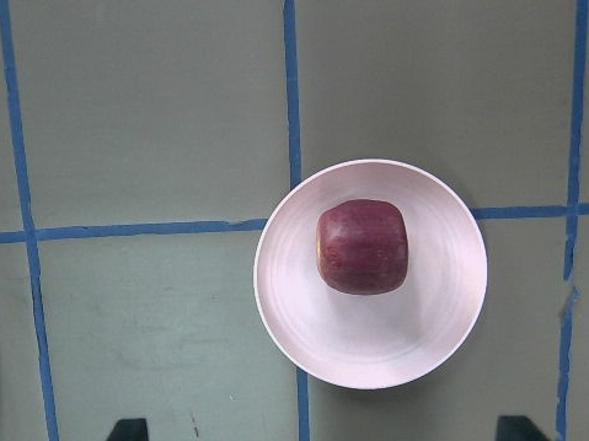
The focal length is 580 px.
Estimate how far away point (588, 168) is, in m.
0.496
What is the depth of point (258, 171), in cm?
50.3
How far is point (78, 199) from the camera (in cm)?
51.0
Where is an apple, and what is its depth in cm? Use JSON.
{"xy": [360, 234], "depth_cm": 42.9}
